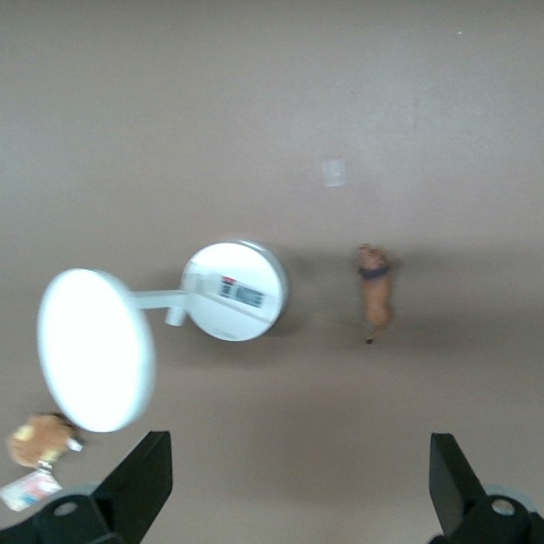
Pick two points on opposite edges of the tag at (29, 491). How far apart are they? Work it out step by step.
True span ≈ 4.2 cm
Edges: (23, 477), (35, 502)
Span in pixels = √((35 − 23)² + (502 − 477)²) = 28 px
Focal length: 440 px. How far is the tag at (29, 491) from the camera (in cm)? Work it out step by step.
Distance from the camera = focal length × true span / span in pixels = 440 × 4.2 / 28 = 66.0 cm
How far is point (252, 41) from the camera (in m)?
0.476
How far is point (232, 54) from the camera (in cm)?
48.1
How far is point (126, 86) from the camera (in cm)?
50.2
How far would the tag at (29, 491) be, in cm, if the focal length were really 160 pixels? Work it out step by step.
Distance from the camera = focal length × true span / span in pixels = 160 × 4.2 / 28 = 24.0 cm
